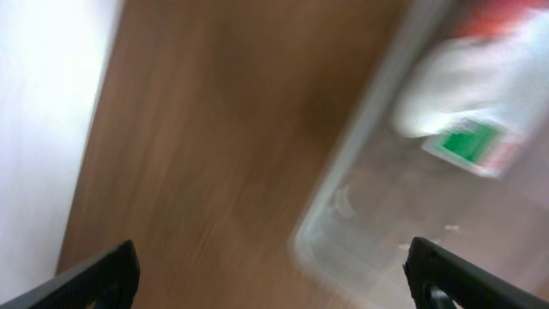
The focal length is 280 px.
**Let me know the depth of pixel (354,74).**
27.0 cm

**So how much further back is pixel (208,76) than pixel (402,217), then?**
5.1 cm

**please estimate depth for pixel (290,73)**
29.1 cm

**Depth to pixel (328,266), please.**
30.9 cm

**Could you estimate how far pixel (197,174) is from the camera?**
35.2 cm

**Estimate, in the real 3D scene, the distance from pixel (354,74) to pixel (414,57).**
5.4 cm

**How far are pixel (208,76) and pixel (402,217) from each other?**
26.1 cm

**Q: distance between pixel (197,174) and pixel (290,73)?**
16.9 cm

